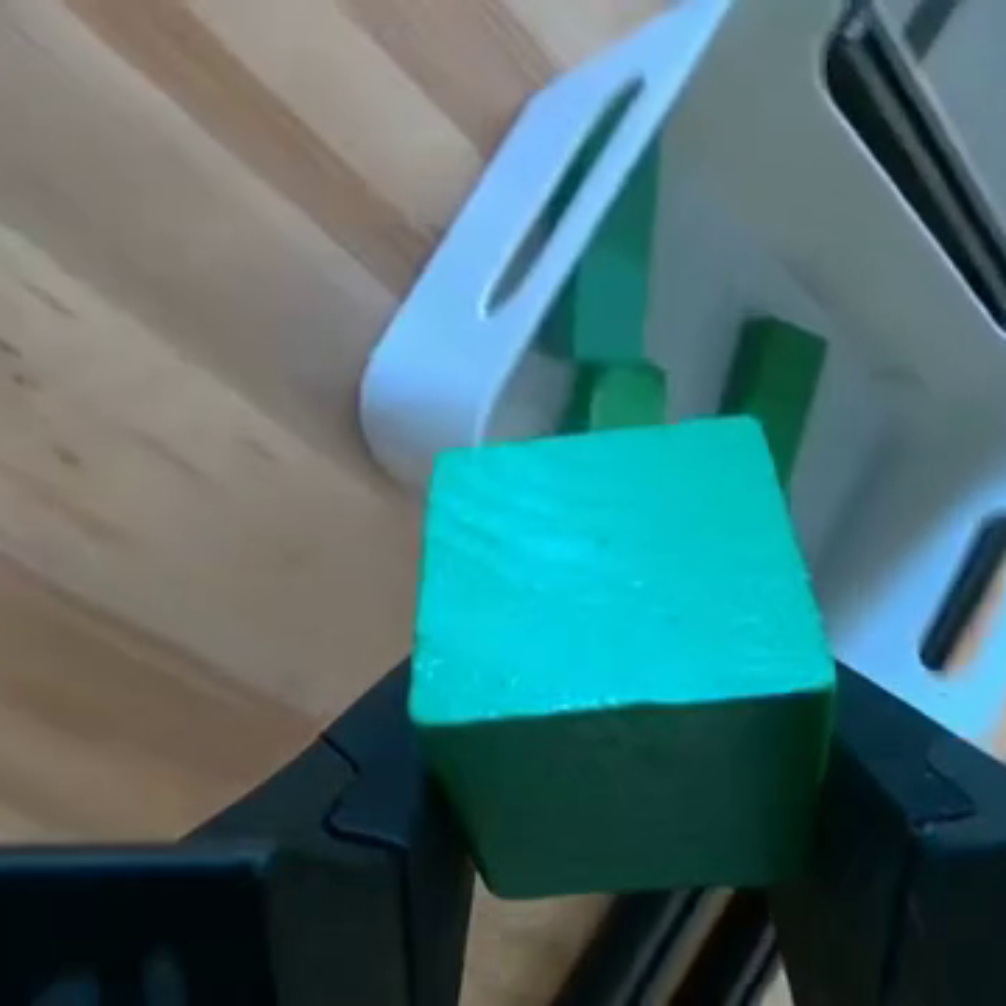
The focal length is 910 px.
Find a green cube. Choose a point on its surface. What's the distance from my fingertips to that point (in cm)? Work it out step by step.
Where the fingertips would meet: pixel (604, 661), depth ≈ 10.9 cm
Green cube: pixel (621, 697), depth ≈ 6.6 cm
Forward = object depth - fingertip depth = 6.6 - 10.9 = -4.3 cm
Right of the fingertips ≈ -0.3 cm
Down from the fingertips ≈ -0.5 cm
Straight-line distance = √(forward² + right² + down²) = √((-4.3)² + (-0.3)² + (-0.5)²) = 4.3 cm
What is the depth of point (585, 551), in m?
0.075
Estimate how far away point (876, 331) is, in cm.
29.6
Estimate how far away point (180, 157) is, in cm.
20.2
